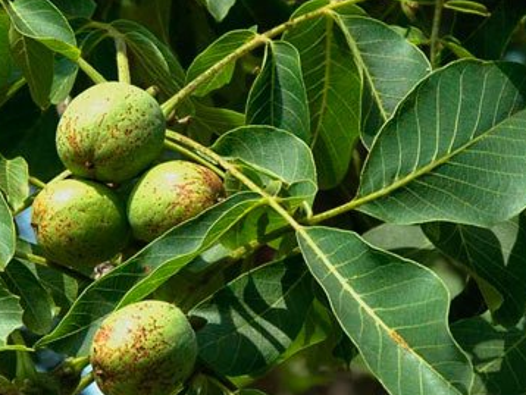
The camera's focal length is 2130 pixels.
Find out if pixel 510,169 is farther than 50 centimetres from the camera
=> yes
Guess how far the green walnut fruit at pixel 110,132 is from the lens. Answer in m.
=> 0.882 metres
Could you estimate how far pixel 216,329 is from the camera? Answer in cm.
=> 89.4 centimetres
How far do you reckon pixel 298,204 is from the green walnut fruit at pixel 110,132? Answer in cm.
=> 8.3 centimetres
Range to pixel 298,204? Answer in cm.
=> 88.3 centimetres
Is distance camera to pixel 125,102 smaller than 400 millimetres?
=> no
